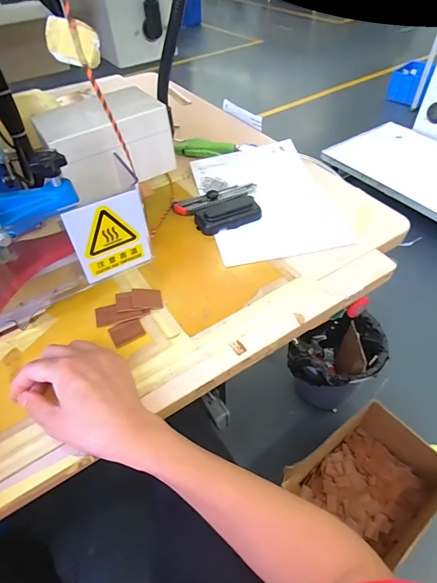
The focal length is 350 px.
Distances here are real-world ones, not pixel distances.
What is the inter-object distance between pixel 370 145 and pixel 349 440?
69.55 inches

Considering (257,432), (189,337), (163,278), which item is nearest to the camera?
(189,337)

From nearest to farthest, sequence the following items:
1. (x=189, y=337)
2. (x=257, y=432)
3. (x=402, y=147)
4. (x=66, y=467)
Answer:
(x=66, y=467)
(x=189, y=337)
(x=257, y=432)
(x=402, y=147)

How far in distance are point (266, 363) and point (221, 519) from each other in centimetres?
92.3

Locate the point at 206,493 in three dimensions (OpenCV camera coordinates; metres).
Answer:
(-0.011, 0.188, 0.326)

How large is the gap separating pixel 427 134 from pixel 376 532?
2155 millimetres

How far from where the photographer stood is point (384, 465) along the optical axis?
1021 mm

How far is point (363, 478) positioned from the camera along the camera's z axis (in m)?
0.978

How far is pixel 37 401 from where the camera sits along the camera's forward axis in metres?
0.349

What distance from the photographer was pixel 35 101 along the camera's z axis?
979mm

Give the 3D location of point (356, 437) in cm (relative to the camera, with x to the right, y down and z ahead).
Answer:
(42.6, 45.0, 108.5)

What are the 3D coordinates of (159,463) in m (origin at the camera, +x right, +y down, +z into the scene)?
(-0.053, 0.155, 0.317)

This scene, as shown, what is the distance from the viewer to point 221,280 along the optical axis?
0.496m

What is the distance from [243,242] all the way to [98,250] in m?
0.237

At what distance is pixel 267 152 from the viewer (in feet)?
2.278

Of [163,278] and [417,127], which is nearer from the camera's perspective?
[163,278]

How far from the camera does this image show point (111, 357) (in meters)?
0.380

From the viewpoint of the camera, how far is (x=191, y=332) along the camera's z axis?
1.435 ft

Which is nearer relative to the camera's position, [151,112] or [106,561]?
[151,112]

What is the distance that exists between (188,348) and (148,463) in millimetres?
139

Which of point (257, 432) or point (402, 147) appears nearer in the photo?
point (257, 432)

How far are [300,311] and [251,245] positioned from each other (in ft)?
0.468

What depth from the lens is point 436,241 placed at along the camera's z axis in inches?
66.71
